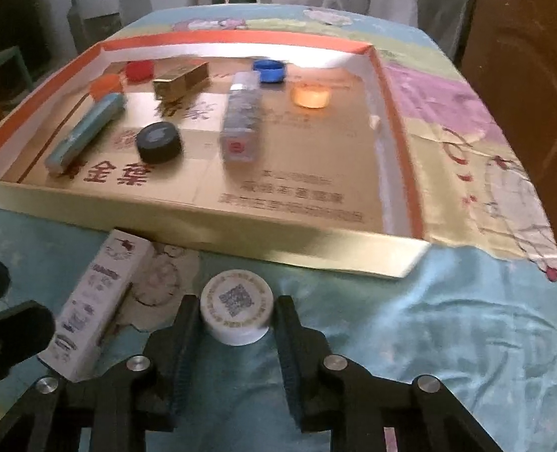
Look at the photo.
Question: How far back from the lens is the spot at pixel x=37, y=419, in inches? Roughly is fine. Format: JSON
Answer: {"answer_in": 2}

Question: Tell me whether the spot at pixel x=344, y=239 is closer to the camera than the spot at pixel x=398, y=140. Format: JSON
Answer: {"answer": true}

Question: What's the depth of the spot at pixel x=462, y=126 in this frame, in inches? Roughly is fine. Format: JSON
Answer: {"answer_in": 9}

Question: how far is it the spot at pixel x=37, y=419 to the spot at pixel x=398, y=140
(Unit: inches) Roughly is fine. Format: JSON
Answer: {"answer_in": 8}

Question: For this image, determine the depth of the spot at pixel x=457, y=222. (Unit: inches) Roughly is fine. Format: JSON
Answer: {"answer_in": 6}

